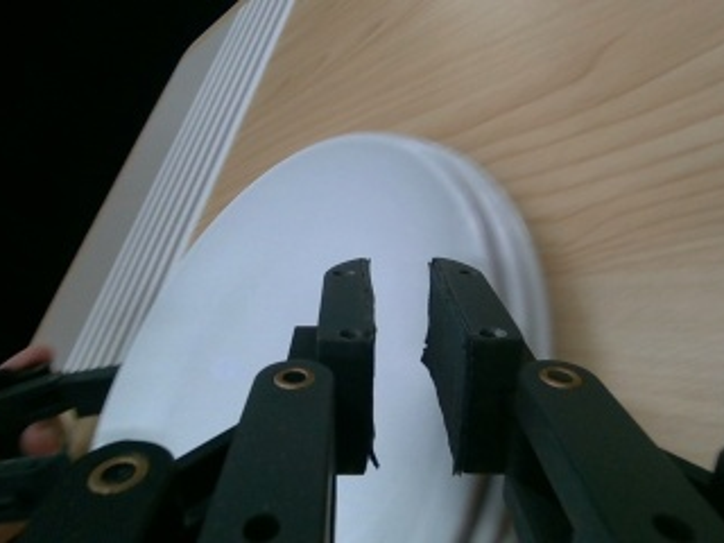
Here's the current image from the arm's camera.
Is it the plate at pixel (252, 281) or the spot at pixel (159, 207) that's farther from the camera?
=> the spot at pixel (159, 207)
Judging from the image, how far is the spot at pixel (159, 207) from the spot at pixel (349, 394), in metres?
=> 0.415 metres
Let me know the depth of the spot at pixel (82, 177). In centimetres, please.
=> 110.1 centimetres
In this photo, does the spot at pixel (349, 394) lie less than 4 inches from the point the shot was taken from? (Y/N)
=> Y
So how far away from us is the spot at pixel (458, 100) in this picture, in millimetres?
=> 203 millimetres
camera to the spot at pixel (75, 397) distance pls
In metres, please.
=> 0.244 metres
